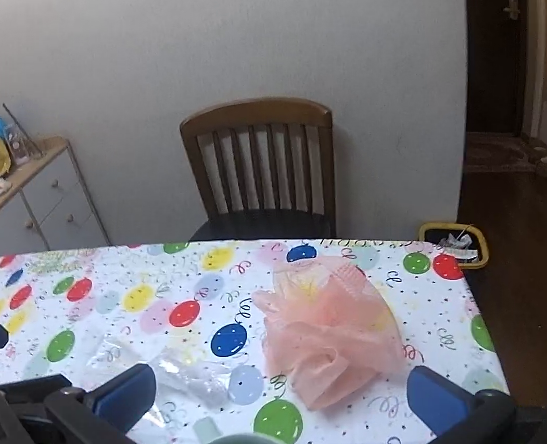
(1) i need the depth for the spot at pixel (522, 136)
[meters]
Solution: about 2.373 m
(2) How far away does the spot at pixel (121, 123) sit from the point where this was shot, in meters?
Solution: about 1.136 m
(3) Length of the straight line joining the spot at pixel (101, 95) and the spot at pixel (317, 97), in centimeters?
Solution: about 65.5 cm
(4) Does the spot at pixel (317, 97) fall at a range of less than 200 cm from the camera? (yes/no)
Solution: yes
